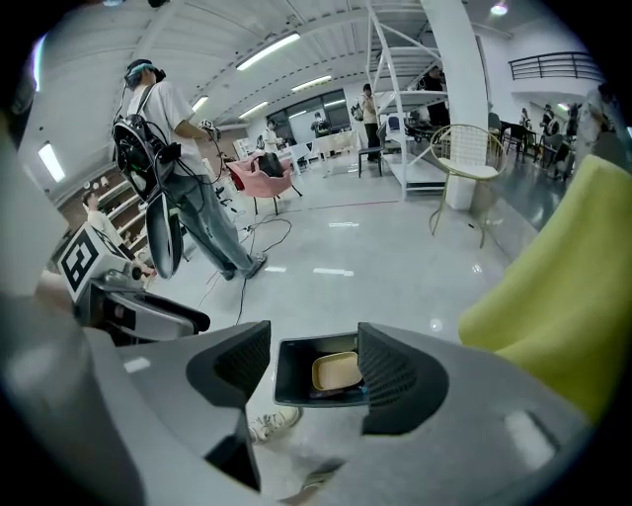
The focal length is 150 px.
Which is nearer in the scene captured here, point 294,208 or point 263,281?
point 263,281

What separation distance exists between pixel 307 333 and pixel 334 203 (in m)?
1.473

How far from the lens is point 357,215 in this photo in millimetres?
1384

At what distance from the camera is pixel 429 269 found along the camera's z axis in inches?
29.19

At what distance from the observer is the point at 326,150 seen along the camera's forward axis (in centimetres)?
245.8

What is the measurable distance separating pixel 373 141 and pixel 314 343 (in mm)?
3636

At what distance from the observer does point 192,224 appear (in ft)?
2.978

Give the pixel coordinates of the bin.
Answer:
[295, 381]

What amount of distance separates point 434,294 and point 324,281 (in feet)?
2.026

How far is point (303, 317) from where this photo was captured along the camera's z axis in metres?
0.752

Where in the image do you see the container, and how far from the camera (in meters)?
[336, 372], 0.456 meters

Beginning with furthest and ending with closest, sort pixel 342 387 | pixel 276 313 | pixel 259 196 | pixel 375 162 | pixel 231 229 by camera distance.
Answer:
pixel 375 162, pixel 259 196, pixel 231 229, pixel 276 313, pixel 342 387

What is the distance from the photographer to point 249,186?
1.855 m

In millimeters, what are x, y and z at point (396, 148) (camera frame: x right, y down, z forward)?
(1990, -2391, 2892)

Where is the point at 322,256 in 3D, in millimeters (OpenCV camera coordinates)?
(70, 52, 1085)

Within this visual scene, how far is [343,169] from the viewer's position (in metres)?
3.045

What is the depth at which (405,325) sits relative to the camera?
1.865ft

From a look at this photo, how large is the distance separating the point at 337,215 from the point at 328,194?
70.3cm

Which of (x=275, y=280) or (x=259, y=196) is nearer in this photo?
(x=275, y=280)
